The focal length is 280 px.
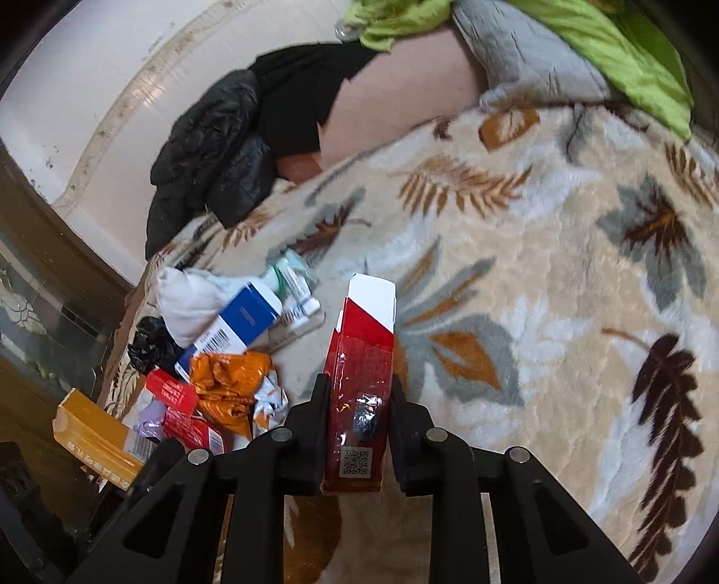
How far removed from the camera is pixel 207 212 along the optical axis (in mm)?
520

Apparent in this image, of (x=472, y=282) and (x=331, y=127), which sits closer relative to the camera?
(x=472, y=282)

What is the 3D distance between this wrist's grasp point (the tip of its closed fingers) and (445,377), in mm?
59

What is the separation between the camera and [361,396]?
9.6 centimetres

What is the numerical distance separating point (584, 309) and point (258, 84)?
0.66m

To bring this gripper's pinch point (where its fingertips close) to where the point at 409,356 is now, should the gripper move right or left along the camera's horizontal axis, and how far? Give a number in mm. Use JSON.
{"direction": "right", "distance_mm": 34}

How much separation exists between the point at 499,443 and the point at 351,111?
54.1 cm

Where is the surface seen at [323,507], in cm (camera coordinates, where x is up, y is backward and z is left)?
(-12.0, -13.6, 1.9)

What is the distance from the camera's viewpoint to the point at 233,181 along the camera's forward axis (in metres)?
0.45

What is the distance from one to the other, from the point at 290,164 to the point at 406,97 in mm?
264

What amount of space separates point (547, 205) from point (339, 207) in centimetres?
24.1

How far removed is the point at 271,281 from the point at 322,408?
142mm

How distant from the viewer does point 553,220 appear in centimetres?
17.3

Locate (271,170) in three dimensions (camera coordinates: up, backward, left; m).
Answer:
(0.273, -0.471, 0.161)

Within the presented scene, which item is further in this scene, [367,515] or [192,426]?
[192,426]

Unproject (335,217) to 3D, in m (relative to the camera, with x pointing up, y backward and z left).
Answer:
(0.114, -0.324, 0.023)

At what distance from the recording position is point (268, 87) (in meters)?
0.42

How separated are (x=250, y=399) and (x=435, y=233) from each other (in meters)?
0.20

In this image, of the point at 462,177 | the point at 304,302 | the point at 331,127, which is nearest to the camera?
the point at 304,302

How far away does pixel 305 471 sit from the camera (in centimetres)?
6.5

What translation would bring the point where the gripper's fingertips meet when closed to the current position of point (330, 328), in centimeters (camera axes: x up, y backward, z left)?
(2.2, -9.3, 2.1)

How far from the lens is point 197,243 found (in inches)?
19.49

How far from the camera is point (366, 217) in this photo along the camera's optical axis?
28.8 cm

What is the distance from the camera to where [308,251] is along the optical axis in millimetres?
305

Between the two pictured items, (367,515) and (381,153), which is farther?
(381,153)

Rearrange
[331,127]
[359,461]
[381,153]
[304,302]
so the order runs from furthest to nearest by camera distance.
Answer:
1. [331,127]
2. [381,153]
3. [304,302]
4. [359,461]

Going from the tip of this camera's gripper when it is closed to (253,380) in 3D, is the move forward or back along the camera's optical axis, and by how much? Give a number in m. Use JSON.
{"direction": "forward", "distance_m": 0.046}
